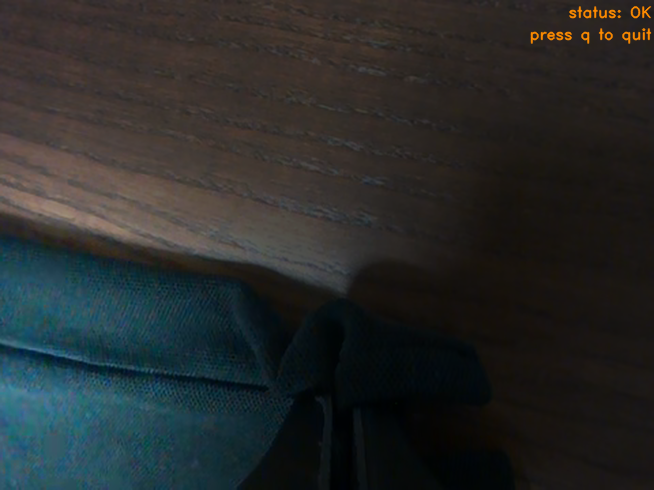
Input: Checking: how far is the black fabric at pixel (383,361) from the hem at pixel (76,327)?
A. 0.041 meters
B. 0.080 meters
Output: B. 0.080 meters
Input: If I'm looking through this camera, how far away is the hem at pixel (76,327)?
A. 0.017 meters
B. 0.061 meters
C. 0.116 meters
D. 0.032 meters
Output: C. 0.116 meters
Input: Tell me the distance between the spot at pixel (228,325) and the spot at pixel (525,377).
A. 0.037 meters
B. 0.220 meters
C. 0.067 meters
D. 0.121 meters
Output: C. 0.067 meters
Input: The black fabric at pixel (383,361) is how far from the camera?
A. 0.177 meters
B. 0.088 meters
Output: B. 0.088 meters
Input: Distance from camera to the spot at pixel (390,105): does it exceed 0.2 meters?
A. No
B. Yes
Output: A. No
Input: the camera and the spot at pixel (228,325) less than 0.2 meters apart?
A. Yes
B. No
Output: A. Yes
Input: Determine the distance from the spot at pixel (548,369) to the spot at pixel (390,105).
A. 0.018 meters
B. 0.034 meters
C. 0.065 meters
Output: C. 0.065 meters
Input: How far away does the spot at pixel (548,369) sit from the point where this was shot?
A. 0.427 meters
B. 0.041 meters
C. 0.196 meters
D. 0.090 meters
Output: D. 0.090 meters
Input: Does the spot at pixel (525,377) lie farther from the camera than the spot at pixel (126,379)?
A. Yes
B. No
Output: B. No
